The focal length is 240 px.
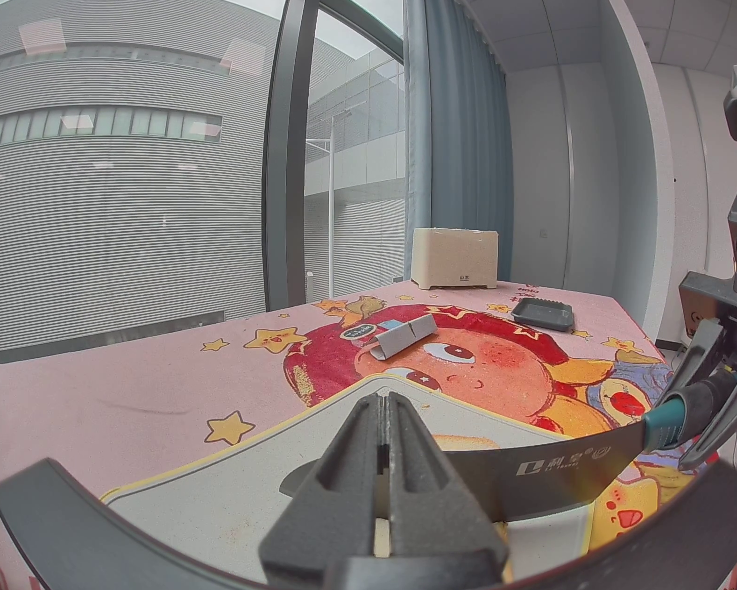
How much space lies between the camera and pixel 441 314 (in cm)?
42.6

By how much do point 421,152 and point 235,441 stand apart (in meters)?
1.126

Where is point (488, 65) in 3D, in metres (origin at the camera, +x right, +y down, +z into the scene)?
(1.132, -2.142, 1.550)

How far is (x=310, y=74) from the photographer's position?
1.999 ft

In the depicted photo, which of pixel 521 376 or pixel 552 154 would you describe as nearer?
pixel 521 376

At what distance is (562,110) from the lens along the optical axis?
5.509 ft

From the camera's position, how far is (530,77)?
1770mm

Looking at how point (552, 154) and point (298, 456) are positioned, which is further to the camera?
point (552, 154)

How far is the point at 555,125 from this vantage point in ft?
5.862

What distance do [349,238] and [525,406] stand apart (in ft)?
3.213

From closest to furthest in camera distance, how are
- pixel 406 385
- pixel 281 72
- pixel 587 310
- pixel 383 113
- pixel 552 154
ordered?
pixel 406 385
pixel 587 310
pixel 281 72
pixel 383 113
pixel 552 154

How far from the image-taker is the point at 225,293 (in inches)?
29.22

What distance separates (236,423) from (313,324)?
0.215m

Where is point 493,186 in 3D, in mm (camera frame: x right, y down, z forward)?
(1025, -877, 1737)

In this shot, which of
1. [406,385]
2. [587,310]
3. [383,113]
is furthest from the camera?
[383,113]

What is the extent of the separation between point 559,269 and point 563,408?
2685 mm

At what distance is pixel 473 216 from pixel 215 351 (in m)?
1.623

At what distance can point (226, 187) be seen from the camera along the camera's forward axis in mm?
667

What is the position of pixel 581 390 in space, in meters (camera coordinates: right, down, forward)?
(0.209, 0.099, 0.185)

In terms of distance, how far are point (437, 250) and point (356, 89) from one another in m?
0.921

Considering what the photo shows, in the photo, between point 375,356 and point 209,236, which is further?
point 209,236

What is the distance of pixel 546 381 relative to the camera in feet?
0.689

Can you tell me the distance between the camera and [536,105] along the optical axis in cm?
183.9
